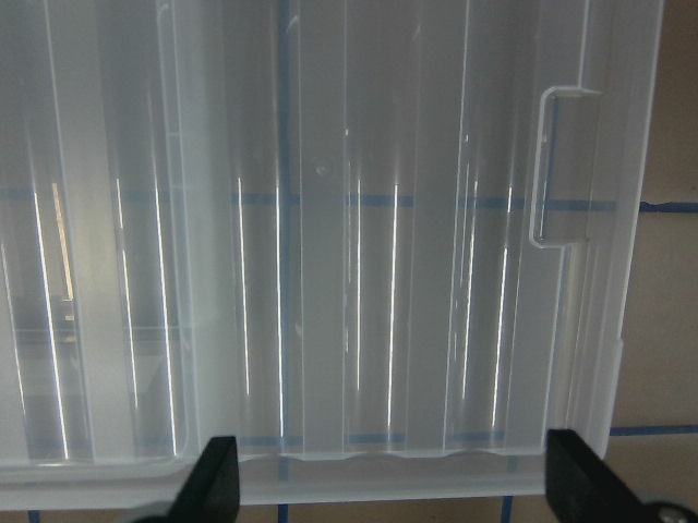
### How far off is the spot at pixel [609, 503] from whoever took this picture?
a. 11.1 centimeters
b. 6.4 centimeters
a.

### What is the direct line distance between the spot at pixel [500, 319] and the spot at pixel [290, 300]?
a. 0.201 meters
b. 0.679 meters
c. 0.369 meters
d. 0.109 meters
a.

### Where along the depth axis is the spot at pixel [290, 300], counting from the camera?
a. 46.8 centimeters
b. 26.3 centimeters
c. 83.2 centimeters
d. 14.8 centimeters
a.

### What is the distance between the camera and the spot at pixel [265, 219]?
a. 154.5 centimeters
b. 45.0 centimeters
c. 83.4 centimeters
b.

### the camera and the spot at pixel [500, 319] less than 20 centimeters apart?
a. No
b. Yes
a.

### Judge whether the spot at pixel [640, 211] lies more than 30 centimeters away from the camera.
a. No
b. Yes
b.

